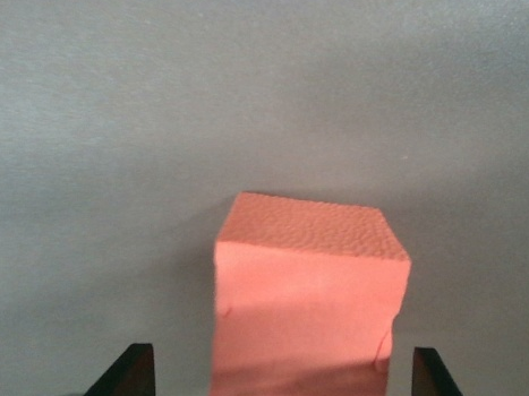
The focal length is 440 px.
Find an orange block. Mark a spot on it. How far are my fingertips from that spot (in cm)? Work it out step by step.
Where the fingertips would meet: pixel (284, 372), depth: about 16.4 cm
Orange block: pixel (306, 309), depth: about 12.9 cm
Forward = object depth - fingertip depth = 12.9 - 16.4 = -3.5 cm
Right of the fingertips: about 0.9 cm
Down from the fingertips: about -3.2 cm
Straight-line distance = sqrt(forward^2 + right^2 + down^2) = sqrt((-3.5)^2 + 0.9^2 + (-3.2)^2) = 4.8 cm
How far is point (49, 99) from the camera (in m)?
0.17
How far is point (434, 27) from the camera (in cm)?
16.3
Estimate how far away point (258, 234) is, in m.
0.14
